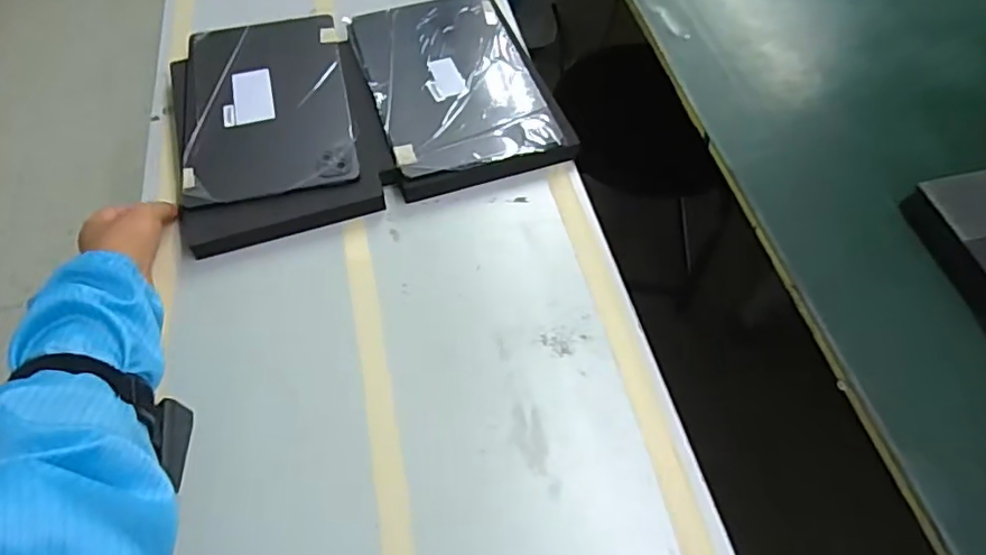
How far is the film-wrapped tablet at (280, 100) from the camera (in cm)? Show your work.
Edges: (267, 22), (267, 197)
Physical size: about 18.4 cm
Apparent size = 197 - 22 = 175 px
Focal length: about 630 px
Distance from the camera = focal length * physical size / apparent size = 630 * 18.4 / 175 = 66.2 cm
